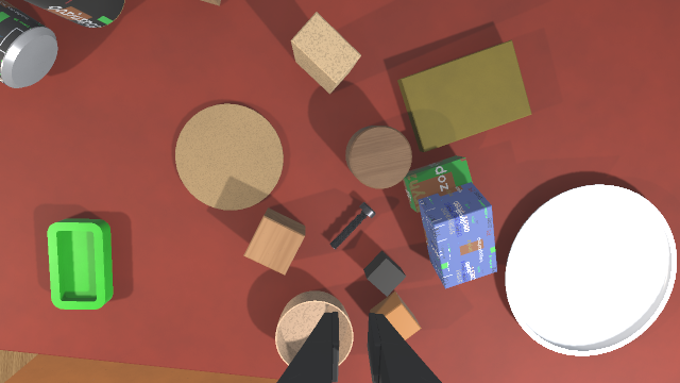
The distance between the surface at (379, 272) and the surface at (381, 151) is 4.2 inches.
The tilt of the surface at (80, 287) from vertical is 90 deg.
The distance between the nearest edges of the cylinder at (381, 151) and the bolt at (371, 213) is 0.7 inches.
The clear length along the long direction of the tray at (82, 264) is 2.4 inches.
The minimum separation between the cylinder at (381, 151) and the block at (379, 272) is 2.5 inches.
